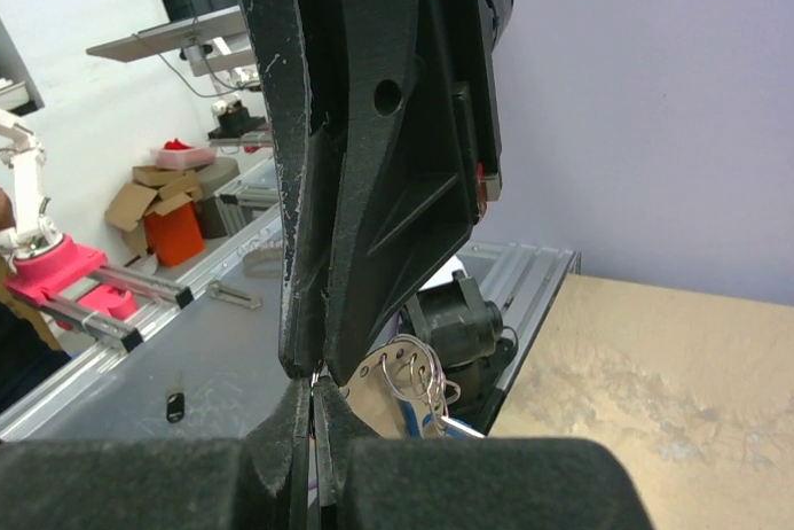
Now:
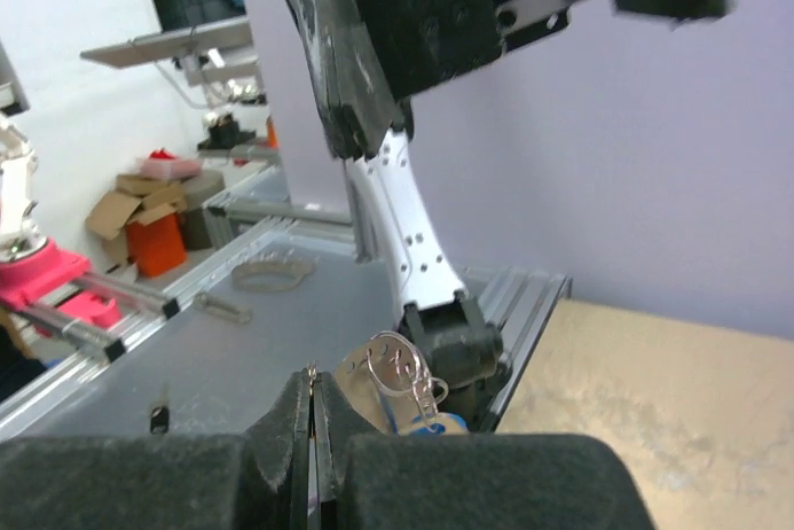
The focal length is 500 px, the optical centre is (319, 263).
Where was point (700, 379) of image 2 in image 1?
[709, 349]
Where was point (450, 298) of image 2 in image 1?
[449, 279]
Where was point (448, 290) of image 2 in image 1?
[448, 272]
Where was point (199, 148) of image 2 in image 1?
[210, 137]
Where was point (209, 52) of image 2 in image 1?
[213, 40]
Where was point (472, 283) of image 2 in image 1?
[478, 262]
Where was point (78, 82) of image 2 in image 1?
[88, 77]
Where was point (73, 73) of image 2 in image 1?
[83, 69]
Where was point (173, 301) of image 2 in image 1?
[186, 290]
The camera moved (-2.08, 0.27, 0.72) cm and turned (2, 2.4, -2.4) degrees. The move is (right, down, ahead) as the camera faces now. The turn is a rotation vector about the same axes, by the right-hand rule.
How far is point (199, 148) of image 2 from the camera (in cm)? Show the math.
Same point in image 1: (210, 137)
Lens distortion: small
Corrected for the turn = (210, 137) rotated by (-2, -2.4, 2.4) degrees = (194, 149)
Parallax in x = 194 − 199 = -5 px, too small to triangulate
Depth by eye ≈ 168.6 cm
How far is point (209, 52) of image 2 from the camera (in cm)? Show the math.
Same point in image 1: (213, 40)
Lens distortion: small
Corrected for the turn = (213, 40) rotated by (-2, -2.4, 2.4) degrees = (202, 54)
Parallax in x = 202 − 209 = -7 px, too small to triangulate
Depth by eye ≈ 113.9 cm
